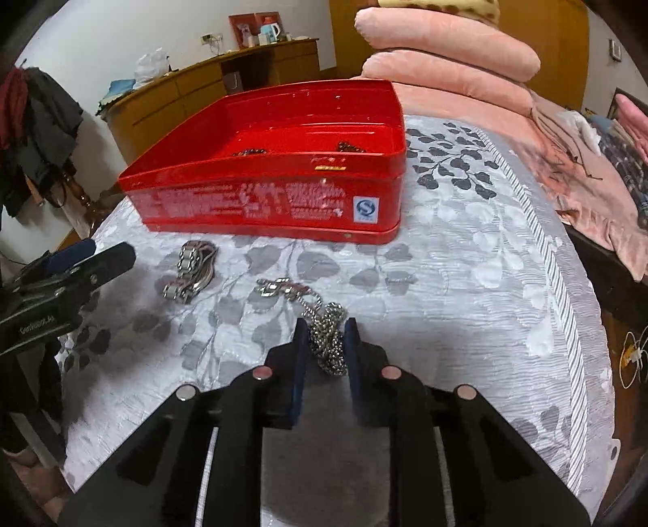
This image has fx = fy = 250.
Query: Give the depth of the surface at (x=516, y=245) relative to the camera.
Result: 15.2 centimeters.
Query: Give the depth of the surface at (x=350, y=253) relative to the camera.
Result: 16.5 centimeters.
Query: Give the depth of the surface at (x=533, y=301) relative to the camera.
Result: 12.3 centimeters.
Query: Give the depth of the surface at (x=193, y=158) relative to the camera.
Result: 26.5 centimeters.
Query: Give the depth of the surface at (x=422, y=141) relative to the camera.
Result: 25.9 centimeters.
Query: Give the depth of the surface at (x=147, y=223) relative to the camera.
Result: 20.0 centimeters.
